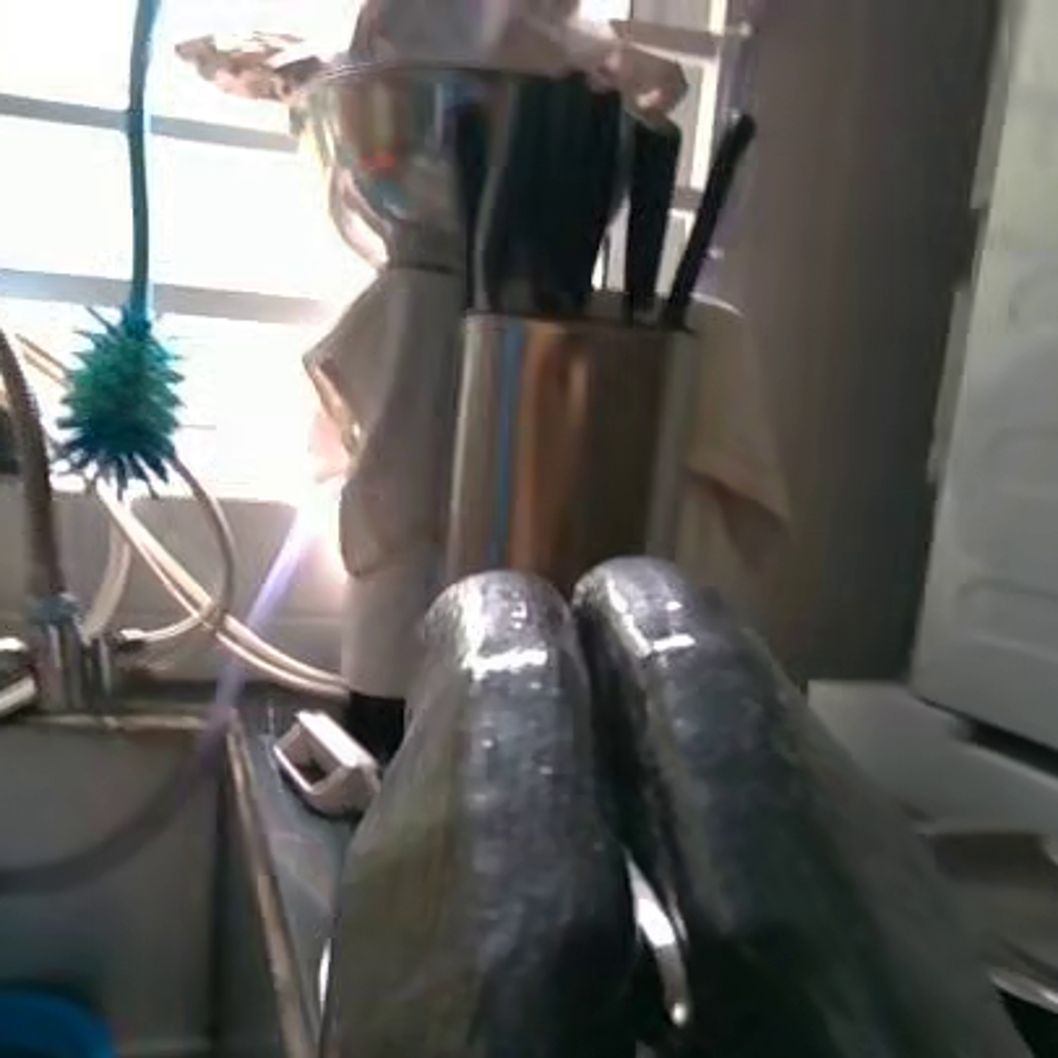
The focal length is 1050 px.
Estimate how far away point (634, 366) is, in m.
0.462
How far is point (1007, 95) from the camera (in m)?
0.571
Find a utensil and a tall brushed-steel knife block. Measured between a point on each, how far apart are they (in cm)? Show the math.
Utensil: pixel (741, 131), depth ≈ 45.8 cm
Tall brushed-steel knife block: pixel (571, 405), depth ≈ 46.2 cm
Gap in the image plane ≈ 14.0 cm
Depth gap = 46.2 − 45.8 = 0.4 cm
Distance = √(gap in the image plane² + depth gap²) = √(14.0² + 0.4²) = 14.0 cm
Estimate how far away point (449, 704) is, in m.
0.069
